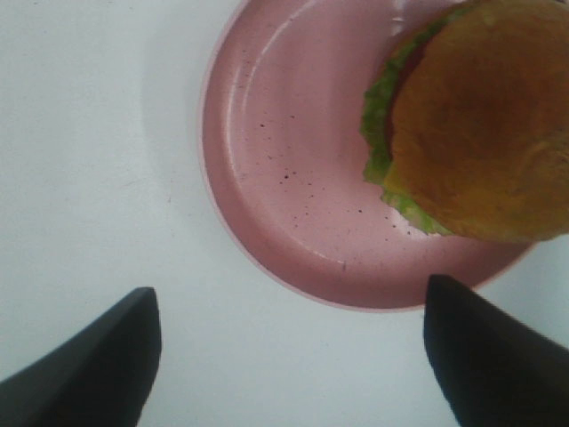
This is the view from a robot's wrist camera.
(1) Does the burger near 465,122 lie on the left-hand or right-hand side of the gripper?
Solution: right
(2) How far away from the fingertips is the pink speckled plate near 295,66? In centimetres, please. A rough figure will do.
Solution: 17 centimetres
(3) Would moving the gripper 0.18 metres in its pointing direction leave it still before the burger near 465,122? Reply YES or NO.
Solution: NO
